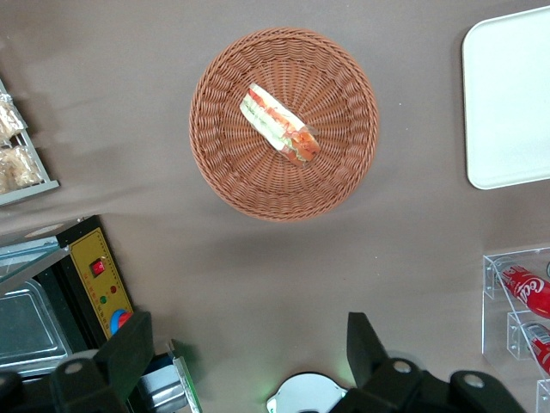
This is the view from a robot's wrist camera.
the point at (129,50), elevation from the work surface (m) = 0.000
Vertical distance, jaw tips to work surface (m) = 0.443
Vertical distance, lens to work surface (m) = 0.584
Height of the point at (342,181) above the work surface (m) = 0.038
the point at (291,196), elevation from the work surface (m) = 0.018
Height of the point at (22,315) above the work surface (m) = 0.144
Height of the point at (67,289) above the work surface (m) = 0.135
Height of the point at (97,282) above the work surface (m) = 0.080
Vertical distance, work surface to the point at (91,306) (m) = 0.116
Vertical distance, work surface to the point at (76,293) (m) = 0.133
